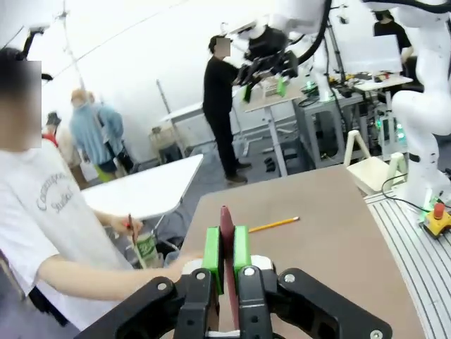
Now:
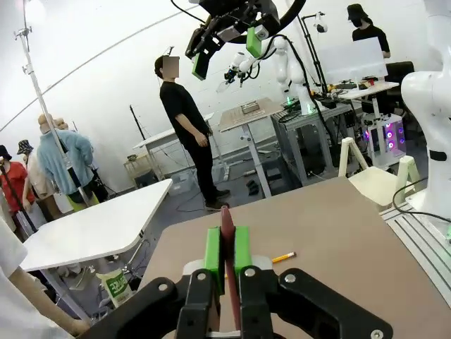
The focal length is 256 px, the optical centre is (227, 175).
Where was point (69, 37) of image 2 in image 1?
[96, 14]
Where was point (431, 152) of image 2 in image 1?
[410, 154]
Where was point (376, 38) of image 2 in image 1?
[394, 36]
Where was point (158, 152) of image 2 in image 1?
[182, 125]
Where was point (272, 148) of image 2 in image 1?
[291, 128]
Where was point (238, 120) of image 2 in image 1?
[261, 102]
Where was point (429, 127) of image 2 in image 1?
[409, 135]
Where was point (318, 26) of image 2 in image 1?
[341, 18]
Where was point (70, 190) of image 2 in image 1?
[100, 160]
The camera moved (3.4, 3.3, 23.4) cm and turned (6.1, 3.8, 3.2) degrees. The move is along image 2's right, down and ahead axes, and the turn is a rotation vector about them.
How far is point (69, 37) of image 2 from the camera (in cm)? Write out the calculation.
In image 1: (96, 14)
Lens distortion: too large to triangulate
Depth ≈ 360.8 cm
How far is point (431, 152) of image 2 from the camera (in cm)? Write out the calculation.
In image 1: (410, 154)
Lens distortion: too large to triangulate
Depth ≈ 50.3 cm
